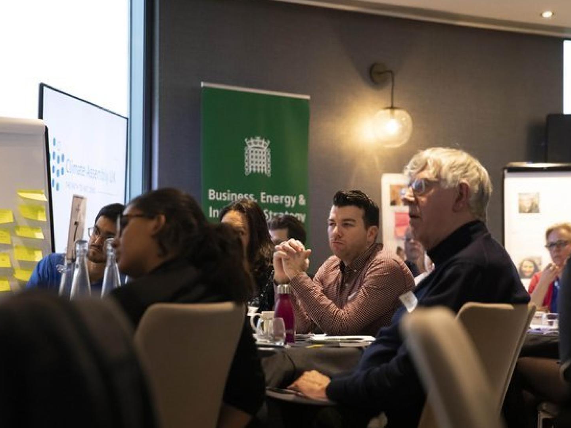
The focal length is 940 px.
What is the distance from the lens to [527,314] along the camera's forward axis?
269cm

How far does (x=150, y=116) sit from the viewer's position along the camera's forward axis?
7.22 m

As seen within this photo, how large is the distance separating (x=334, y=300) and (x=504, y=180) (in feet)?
13.4

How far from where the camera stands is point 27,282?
16.4 feet

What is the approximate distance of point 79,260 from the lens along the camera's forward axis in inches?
133

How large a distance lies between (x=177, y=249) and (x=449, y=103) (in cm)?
630

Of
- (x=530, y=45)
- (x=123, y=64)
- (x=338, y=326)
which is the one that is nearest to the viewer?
(x=338, y=326)

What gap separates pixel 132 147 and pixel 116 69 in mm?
610

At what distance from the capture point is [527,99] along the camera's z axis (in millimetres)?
8752

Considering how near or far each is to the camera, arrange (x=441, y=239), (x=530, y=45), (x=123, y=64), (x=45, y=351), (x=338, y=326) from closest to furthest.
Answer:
(x=45, y=351) < (x=441, y=239) < (x=338, y=326) < (x=123, y=64) < (x=530, y=45)

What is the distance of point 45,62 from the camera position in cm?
638

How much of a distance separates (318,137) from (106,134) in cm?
190

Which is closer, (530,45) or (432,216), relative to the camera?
(432,216)

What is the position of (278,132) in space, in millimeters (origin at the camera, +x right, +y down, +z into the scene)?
(-55, -645, 7430)

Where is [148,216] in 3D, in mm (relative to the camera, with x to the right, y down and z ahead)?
(-369, 6, 2530)

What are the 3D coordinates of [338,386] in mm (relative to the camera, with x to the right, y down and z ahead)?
(163, 525, 2861)

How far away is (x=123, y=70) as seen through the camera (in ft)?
23.5

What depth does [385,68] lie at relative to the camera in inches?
321

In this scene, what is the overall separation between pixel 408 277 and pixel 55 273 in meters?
1.81

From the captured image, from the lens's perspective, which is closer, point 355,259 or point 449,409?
point 449,409

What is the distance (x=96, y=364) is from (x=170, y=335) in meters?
1.41

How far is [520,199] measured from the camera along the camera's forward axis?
26.4 ft

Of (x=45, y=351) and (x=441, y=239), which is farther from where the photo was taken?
(x=441, y=239)
